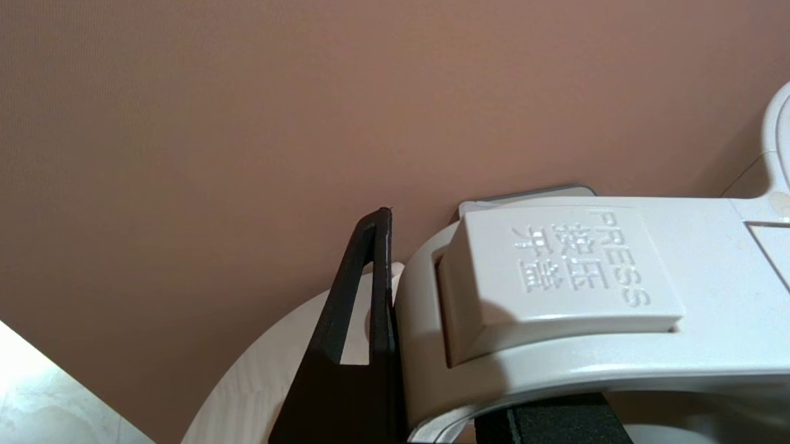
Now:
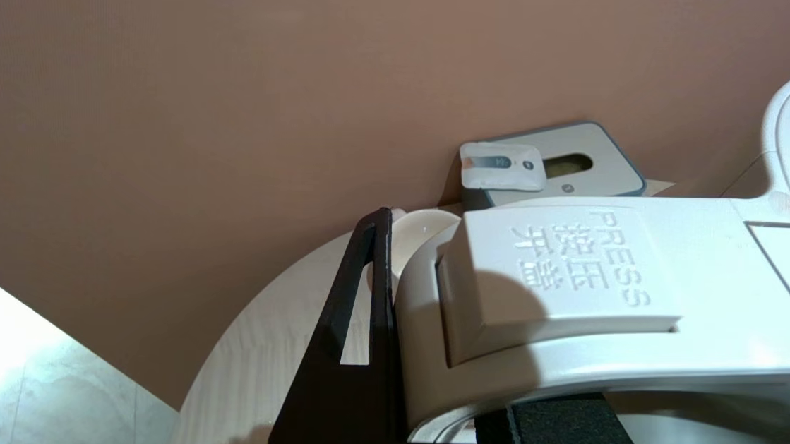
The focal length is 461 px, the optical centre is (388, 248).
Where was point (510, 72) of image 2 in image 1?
[508, 139]
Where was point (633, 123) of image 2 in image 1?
[622, 187]
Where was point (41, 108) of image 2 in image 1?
[66, 161]
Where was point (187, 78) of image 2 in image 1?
[206, 138]
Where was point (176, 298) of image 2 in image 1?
[175, 339]
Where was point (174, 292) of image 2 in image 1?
[173, 332]
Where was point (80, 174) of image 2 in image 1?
[94, 220]
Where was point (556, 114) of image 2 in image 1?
[550, 177]
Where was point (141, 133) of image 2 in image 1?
[157, 185]
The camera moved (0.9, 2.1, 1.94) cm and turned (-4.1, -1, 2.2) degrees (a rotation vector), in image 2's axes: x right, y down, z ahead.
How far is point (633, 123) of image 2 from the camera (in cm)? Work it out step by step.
Match in image 1: (622, 187)
Lens distortion: small
Without the rotation = (622, 187) rotated by (4.1, 1, -2.2) degrees = (632, 143)
Parallax in y = 143 − 123 = 20 px
Pixels from centre = 143 − 248 = -105 px
Depth = (focal length × move down − pixels from centre × move ahead) ÷ parallax = (461 × 2.1 − (-105) × 1.94) ÷ 20 = (968.1 − (-203.7)) ÷ 20 = 1171.8 ÷ 20 = 58.6 cm
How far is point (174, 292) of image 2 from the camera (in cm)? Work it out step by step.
Match in image 1: (173, 332)
Lens distortion: small
Without the rotation = (173, 332) rotated by (4.1, 1, -2.2) degrees = (188, 306)
Parallax in x = 188 − 174 = 14 px
Pixels from centre = 188 − 388 = -200 px
Depth = (focal length × move right − pixels from centre × move ahead) ÷ parallax = (461 × 0.9 − (-200) × 1.94) ÷ 14 = (414.9 − (-388)) ÷ 14 = 802.9 ÷ 14 = 57.4 cm
